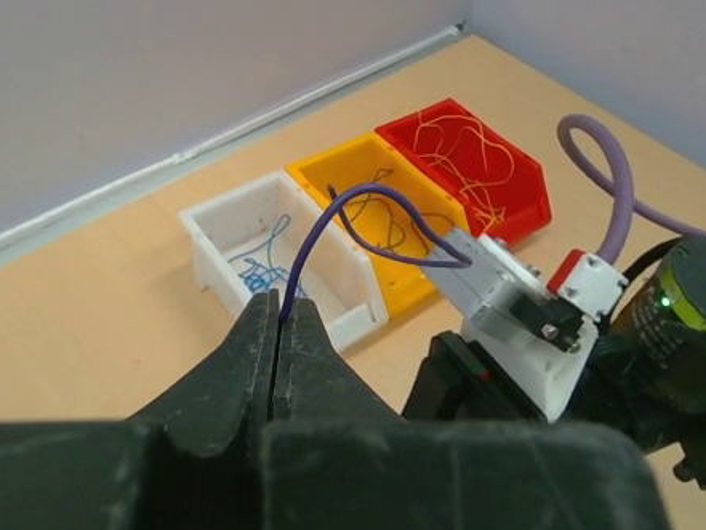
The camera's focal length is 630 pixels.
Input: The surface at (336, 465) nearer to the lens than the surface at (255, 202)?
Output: Yes
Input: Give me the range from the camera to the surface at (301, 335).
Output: Around 113 millimetres
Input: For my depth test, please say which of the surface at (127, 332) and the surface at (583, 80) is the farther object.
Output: The surface at (583, 80)
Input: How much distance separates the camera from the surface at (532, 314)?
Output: Around 248 millimetres
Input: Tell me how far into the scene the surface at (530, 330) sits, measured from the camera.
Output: Around 252 millimetres
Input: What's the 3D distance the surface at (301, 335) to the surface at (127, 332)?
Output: Around 505 millimetres
